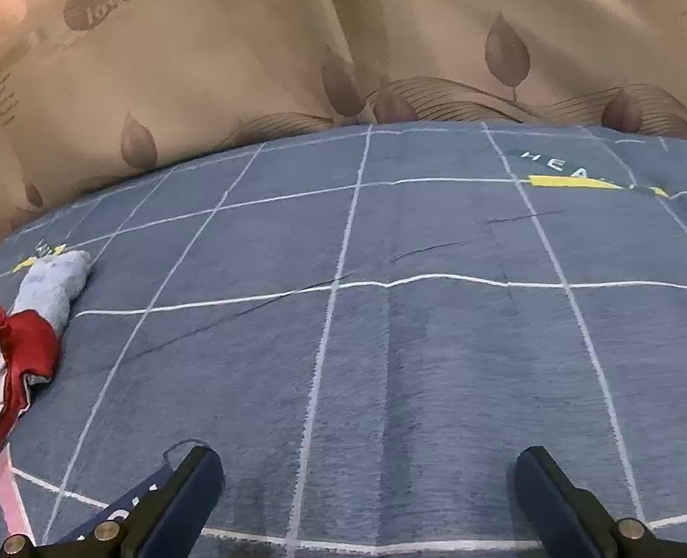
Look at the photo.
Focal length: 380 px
Prompt: Of the point at (291, 212) and the point at (652, 111), which sits deeper in the scene? Tell me briefly.
Response: Looks like the point at (652, 111).

Prompt: Along the viewing direction, how far away is the point at (85, 167)? Use mm. No need to be exact. Tell me briefly.
Response: The depth is 447 mm.

Prompt: I need to know: is the point at (531, 416) over 300 mm from the camera? Answer yes or no.
Response: No.

